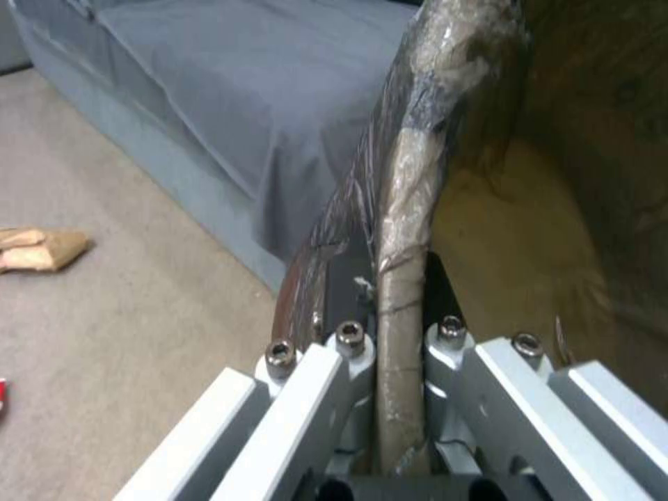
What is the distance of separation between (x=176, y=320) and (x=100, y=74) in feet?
1.642

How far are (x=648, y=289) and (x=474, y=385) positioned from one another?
6.70 inches

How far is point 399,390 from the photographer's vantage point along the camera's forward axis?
0.088m

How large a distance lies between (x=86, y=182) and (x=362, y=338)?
1.045 metres

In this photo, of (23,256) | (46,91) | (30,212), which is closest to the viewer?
(23,256)

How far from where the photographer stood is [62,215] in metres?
0.808

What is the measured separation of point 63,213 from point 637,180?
102.7cm

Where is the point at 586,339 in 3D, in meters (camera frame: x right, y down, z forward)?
(0.148, 0.037, 0.198)

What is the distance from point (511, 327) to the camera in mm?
201

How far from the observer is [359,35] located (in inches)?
24.66

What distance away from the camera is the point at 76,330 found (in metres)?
0.608

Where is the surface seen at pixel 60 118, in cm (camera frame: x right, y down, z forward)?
(-89.4, -33.5, 110.7)

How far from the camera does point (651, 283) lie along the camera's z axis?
0.594 ft

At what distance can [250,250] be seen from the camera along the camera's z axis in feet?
2.131

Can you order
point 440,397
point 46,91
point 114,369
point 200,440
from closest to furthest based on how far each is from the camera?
1. point 200,440
2. point 440,397
3. point 114,369
4. point 46,91

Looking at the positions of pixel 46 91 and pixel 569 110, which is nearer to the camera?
pixel 569 110

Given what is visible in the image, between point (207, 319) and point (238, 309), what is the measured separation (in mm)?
56

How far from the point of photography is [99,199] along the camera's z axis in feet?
2.786

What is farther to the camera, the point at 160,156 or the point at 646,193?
the point at 160,156

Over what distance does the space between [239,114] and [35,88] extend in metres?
1.275

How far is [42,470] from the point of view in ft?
1.524

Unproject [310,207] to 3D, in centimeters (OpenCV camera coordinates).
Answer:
(-3.1, -4.9, 47.6)

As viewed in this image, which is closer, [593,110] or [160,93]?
[593,110]
